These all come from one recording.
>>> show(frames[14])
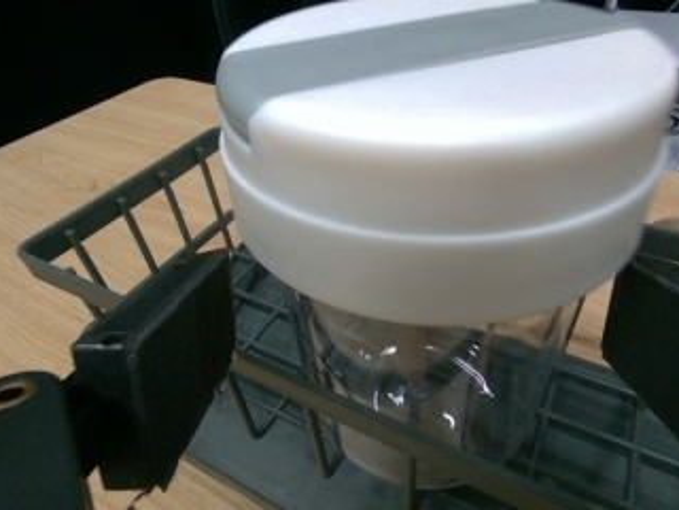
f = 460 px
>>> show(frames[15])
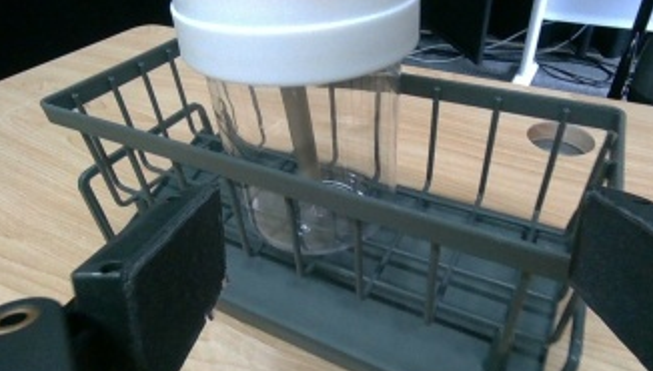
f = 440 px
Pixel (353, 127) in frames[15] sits 0.15 m from the camera.
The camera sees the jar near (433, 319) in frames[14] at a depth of 0.07 m.
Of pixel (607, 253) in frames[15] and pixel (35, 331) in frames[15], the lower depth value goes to pixel (35, 331) in frames[15].
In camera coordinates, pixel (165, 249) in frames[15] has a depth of 0.07 m.
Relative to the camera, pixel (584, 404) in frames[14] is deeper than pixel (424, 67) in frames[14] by 0.09 m.
